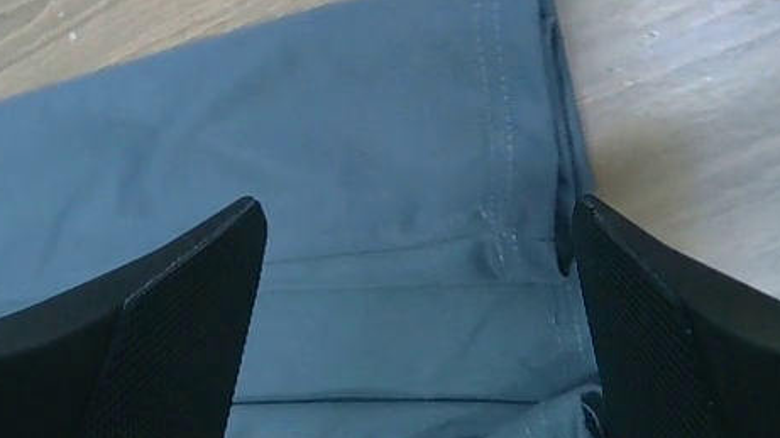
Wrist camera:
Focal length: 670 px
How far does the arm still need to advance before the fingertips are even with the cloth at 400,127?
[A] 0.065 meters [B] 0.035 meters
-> A
